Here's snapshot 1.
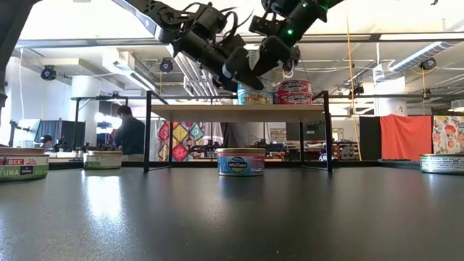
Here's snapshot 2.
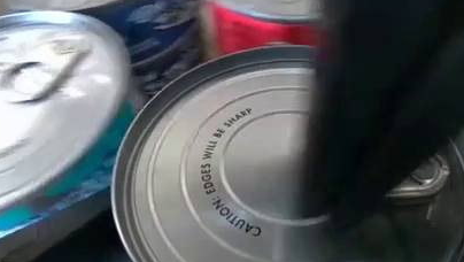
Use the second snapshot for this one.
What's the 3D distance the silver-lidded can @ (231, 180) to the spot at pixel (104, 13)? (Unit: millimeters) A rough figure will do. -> The vector from the silver-lidded can @ (231, 180) to the spot at pixel (104, 13) has a length of 99 mm.
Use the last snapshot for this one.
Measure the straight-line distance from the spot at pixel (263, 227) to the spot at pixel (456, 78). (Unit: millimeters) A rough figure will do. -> Between the spot at pixel (263, 227) and the spot at pixel (456, 78), the distance is 42 mm.
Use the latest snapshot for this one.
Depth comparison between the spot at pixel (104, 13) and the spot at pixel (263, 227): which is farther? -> Between the spot at pixel (104, 13) and the spot at pixel (263, 227), the object deeper in the scene is the spot at pixel (104, 13).
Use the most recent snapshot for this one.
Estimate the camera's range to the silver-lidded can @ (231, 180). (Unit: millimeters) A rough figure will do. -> The camera is separated from the silver-lidded can @ (231, 180) by 78 mm.
